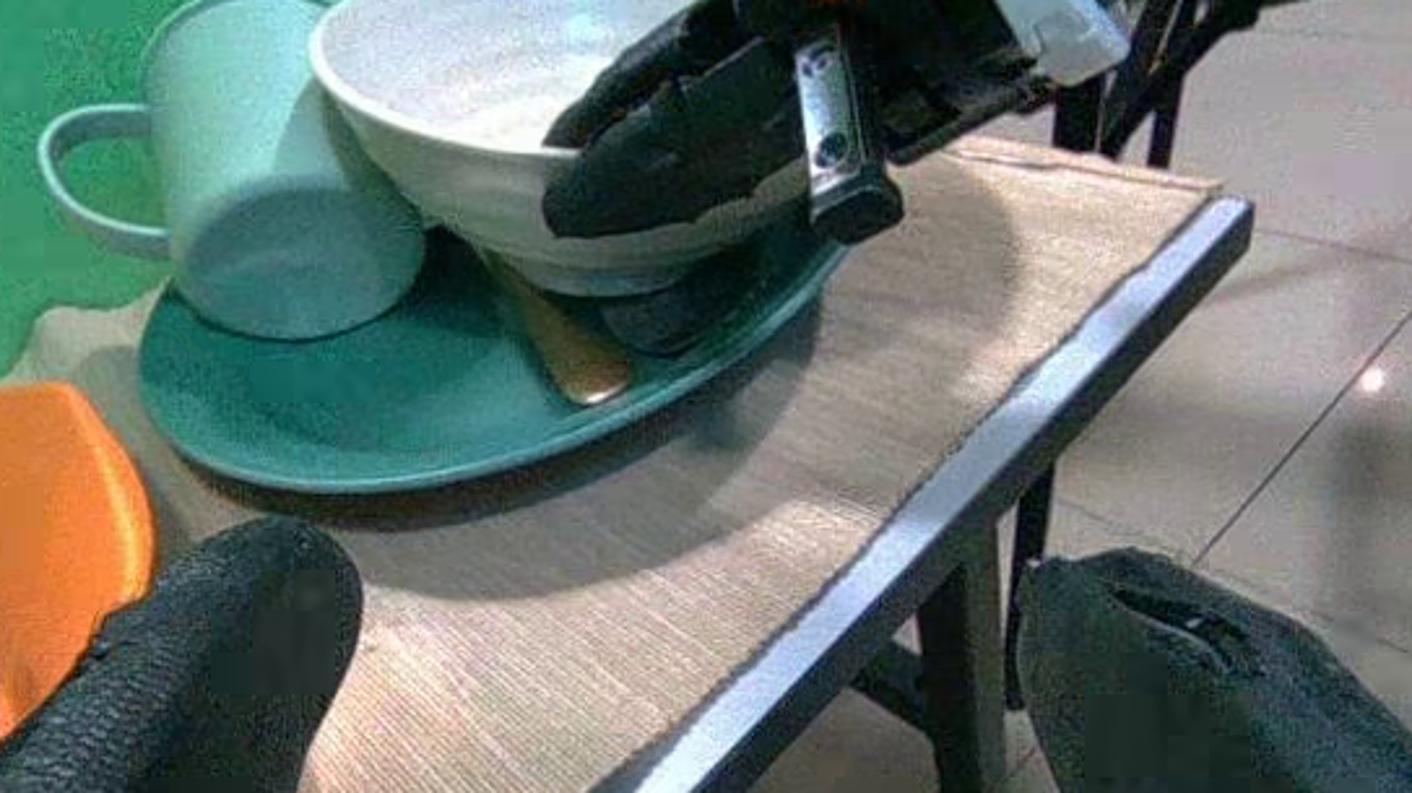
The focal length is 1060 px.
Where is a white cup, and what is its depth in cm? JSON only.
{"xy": [292, 240], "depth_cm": 29.0}
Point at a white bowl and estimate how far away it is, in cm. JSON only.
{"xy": [456, 58], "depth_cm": 31.7}
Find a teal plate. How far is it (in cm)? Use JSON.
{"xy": [425, 396], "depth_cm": 29.5}
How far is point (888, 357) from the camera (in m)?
0.267
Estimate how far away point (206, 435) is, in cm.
27.4
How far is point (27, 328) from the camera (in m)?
0.384
